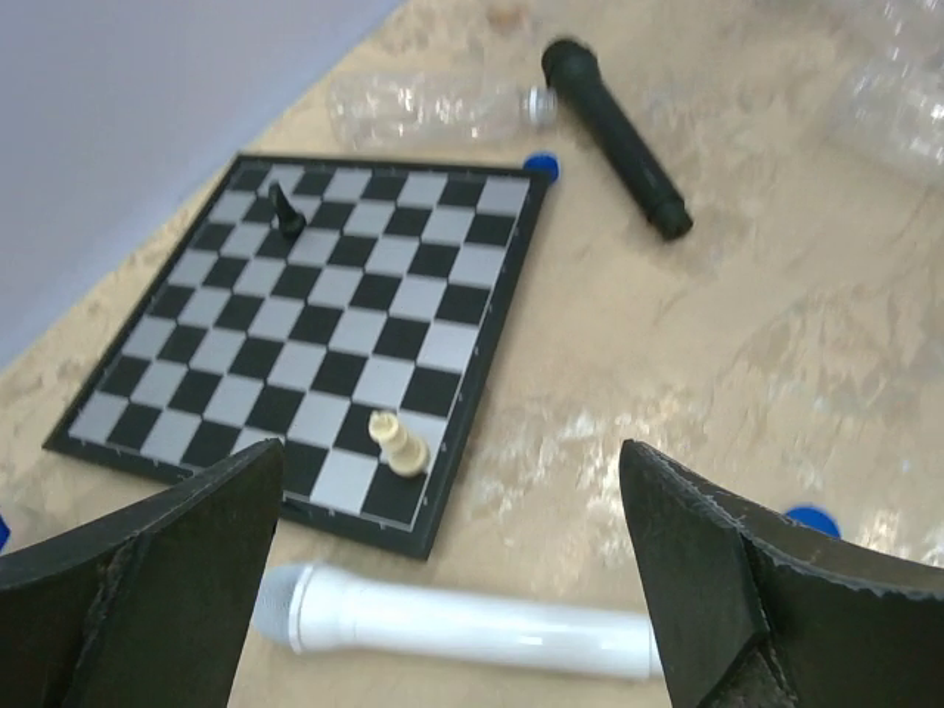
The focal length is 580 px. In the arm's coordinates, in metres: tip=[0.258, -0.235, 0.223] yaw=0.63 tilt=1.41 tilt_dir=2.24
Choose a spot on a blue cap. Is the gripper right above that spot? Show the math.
Blue cap: at (542, 161)
Where the gripper would land: (549, 597)
Offset right in the picture: about 0.019 m
Offset up in the picture: about 0.335 m
Picture right, in the arm's axes = (cos(yaw), sin(yaw)) = (cos(0.63), sin(0.63)) = (0.808, 0.589)
Picture up, in the arm's axes = (-sin(yaw), cos(yaw)) = (-0.589, 0.808)
Move = offset right * picture right + offset up * picture up = 0.019 * (0.808, 0.589) + 0.335 * (-0.589, 0.808) = (-0.182, 0.282) m
New position = tip + move = (0.258, -0.235) + (-0.182, 0.282) = (0.076, 0.047) m
Distance to move = sqrt((-0.182)^2 + 0.282^2) = 0.336 m
Lined up (within 0.02 m)? 0.336 >= 0.02, so no
